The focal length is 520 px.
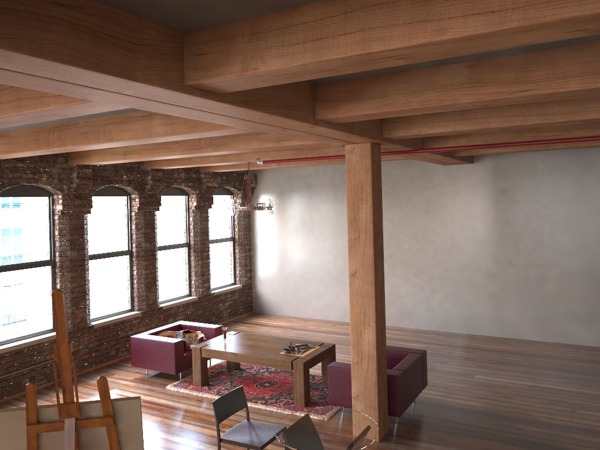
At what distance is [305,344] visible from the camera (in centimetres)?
697

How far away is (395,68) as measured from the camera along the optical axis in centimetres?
355

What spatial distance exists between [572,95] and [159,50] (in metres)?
2.52

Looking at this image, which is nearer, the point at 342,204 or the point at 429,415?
the point at 429,415

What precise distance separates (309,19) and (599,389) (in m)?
6.52

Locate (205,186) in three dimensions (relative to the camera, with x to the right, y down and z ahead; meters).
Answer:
(-1.85, -0.29, 10.15)

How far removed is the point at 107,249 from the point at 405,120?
18.5 ft

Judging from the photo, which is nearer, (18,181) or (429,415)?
(429,415)

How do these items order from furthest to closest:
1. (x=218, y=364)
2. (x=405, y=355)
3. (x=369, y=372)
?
(x=218, y=364), (x=405, y=355), (x=369, y=372)

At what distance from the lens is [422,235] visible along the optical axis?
9.81 metres

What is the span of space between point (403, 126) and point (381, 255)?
1.37 metres

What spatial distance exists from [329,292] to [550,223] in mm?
4418

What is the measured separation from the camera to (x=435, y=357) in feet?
26.7

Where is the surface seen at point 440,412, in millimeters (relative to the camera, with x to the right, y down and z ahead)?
(1629, 2458, 6024)

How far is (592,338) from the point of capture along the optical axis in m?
8.46

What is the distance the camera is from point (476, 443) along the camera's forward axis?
524 cm

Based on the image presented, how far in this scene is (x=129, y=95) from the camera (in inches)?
108

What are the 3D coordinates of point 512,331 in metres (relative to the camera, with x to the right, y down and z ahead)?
(3.71, 2.28, 9.06)

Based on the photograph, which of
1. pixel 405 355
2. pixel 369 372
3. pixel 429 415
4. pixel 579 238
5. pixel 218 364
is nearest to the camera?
pixel 369 372

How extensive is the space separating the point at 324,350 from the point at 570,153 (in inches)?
209

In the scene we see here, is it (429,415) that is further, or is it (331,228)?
(331,228)

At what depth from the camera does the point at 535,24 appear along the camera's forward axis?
1.89 metres

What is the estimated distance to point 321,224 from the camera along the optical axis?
35.6 ft
